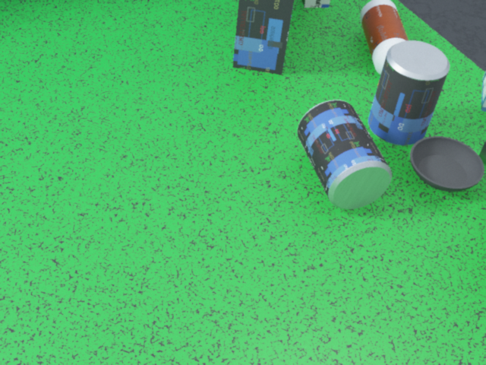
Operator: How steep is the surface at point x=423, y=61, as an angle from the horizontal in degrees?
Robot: approx. 0 degrees
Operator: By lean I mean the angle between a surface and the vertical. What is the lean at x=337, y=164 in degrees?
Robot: approx. 43 degrees
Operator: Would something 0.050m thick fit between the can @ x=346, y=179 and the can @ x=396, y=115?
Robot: no
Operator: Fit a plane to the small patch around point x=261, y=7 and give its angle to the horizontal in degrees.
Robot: approx. 90 degrees
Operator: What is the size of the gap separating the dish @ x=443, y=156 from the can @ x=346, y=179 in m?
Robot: approx. 0.049m
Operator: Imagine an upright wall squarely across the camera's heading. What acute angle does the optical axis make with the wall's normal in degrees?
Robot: approx. 46 degrees
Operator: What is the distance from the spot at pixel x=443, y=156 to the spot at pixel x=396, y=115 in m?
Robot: approx. 0.082m
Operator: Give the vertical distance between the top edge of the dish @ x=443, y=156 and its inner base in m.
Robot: approx. 0.018m
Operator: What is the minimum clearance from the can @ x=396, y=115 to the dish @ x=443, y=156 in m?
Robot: approx. 0.008m
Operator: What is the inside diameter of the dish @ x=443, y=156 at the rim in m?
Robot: approx. 0.082m
